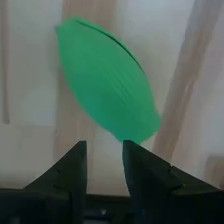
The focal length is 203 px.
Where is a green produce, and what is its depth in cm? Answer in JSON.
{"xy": [107, 81], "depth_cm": 11.8}
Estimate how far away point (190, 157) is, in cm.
18.8
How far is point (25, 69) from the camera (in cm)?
15.4
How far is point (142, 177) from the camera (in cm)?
7.7
